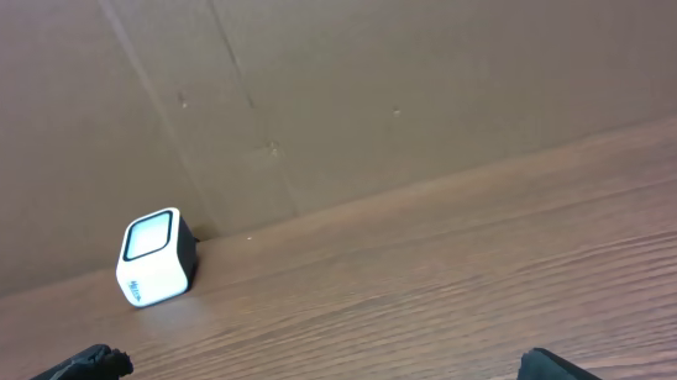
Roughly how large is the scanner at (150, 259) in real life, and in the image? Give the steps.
Actual span: about 12.1 cm
Endpoints: (117, 272), (196, 242)
Span in the image = sqrt((196 - 117)^2 + (272 - 242)^2) = 85 px
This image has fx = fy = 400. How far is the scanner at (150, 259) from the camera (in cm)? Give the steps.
Depth = focal length * actual span / span in the image = 400 * 12.1 / 85 = 56.9 cm
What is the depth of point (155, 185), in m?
0.659
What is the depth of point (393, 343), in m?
0.343
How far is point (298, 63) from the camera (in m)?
0.553
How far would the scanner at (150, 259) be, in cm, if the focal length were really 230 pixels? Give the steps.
Depth = focal length * actual span / span in the image = 230 * 12.1 / 85 = 32.7 cm
